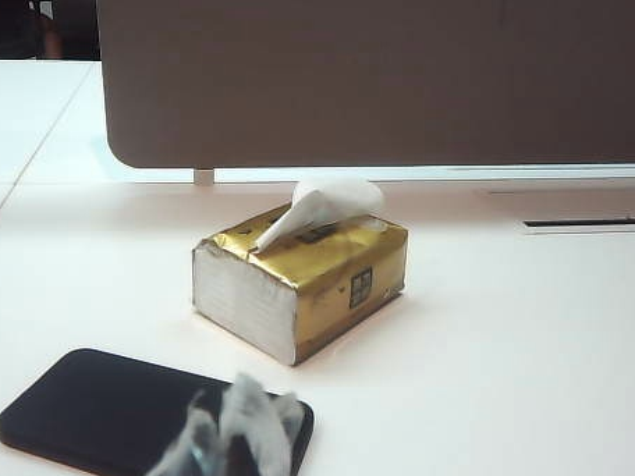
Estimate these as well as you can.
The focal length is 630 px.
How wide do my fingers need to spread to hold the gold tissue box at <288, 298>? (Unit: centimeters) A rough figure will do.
9
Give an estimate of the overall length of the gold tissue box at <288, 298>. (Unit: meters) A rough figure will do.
0.15
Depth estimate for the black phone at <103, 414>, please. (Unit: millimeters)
348
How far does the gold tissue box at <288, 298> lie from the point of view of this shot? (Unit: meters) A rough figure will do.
0.39
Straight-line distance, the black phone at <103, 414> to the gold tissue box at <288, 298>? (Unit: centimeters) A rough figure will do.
13
